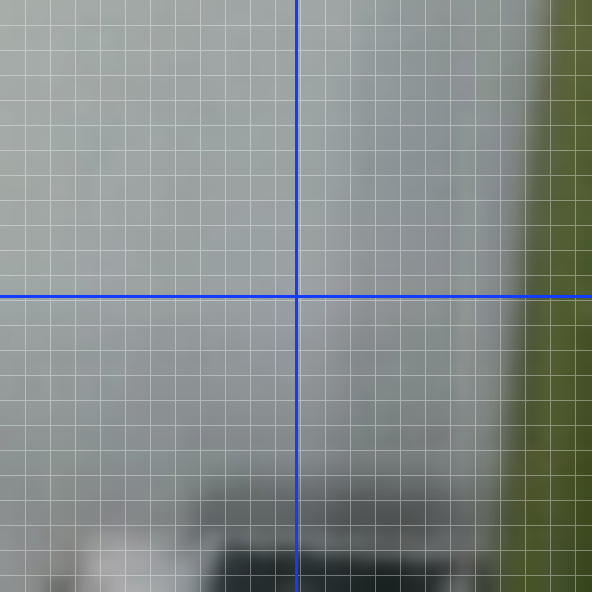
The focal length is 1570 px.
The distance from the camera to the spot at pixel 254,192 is 12 centimetres.
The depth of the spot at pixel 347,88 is 12 centimetres.
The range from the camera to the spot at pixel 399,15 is 12 centimetres.
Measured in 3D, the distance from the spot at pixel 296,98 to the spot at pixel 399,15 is 1 centimetre.
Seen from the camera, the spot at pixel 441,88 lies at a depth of 11 centimetres.
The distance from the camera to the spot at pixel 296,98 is 12 centimetres.
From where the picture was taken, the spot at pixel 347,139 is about 12 centimetres away.
